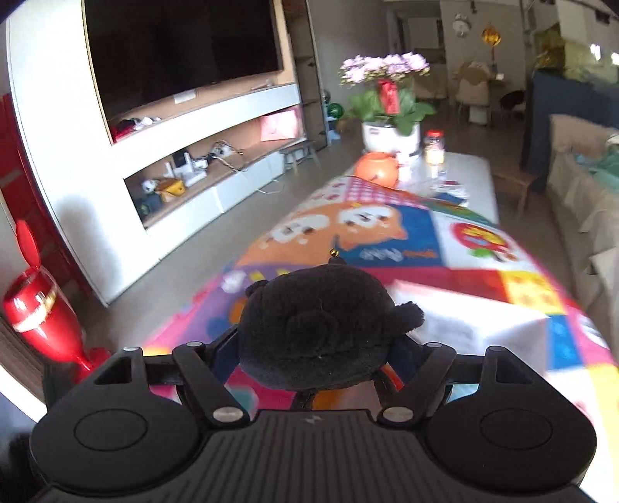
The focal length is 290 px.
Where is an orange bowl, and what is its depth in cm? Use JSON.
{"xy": [377, 168], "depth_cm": 85.5}
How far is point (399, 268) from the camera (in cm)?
44.0
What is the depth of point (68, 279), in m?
1.41
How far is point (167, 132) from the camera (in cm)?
142.3
